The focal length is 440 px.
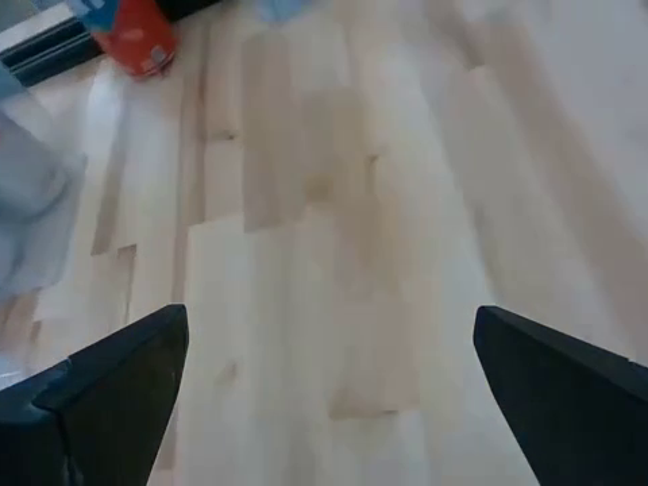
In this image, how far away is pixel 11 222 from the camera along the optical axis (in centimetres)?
34.7

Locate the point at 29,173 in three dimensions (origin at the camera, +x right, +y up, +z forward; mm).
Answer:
(-243, 57, 342)

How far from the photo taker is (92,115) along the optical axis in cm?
42.2

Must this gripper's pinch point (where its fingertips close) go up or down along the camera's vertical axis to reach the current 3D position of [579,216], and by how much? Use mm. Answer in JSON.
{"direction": "up", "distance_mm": 33}

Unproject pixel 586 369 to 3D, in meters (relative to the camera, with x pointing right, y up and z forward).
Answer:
(0.043, -0.021, 0.075)

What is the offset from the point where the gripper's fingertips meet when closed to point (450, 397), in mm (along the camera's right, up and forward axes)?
(55, -50, 92)

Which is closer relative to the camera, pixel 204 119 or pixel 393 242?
pixel 393 242

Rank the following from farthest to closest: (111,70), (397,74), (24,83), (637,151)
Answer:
1. (24,83)
2. (111,70)
3. (397,74)
4. (637,151)

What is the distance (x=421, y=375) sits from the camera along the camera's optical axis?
21.0 cm

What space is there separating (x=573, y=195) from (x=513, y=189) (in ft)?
0.091

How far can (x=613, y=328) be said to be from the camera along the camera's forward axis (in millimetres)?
196

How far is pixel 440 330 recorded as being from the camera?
21.8cm

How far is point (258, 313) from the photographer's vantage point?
9.99 inches

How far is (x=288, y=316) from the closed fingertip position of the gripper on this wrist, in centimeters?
14.1

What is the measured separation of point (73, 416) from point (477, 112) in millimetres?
274

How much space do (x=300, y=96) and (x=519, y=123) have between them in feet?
0.513

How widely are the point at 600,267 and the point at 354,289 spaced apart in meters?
0.117

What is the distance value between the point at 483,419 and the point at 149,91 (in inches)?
15.37

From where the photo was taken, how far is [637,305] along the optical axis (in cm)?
19.8

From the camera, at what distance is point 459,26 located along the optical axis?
0.318 m

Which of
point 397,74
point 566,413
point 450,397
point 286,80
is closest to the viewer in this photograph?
point 566,413

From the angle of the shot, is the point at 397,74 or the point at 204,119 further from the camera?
the point at 204,119

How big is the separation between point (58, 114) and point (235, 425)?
0.399 metres

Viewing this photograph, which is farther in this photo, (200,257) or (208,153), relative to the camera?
(208,153)

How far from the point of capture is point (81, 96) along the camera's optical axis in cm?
44.7

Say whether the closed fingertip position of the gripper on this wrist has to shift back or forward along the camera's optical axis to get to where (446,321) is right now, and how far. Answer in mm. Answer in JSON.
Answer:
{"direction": "forward", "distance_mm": 109}

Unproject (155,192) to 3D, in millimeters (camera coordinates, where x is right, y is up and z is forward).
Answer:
(-132, 40, 335)
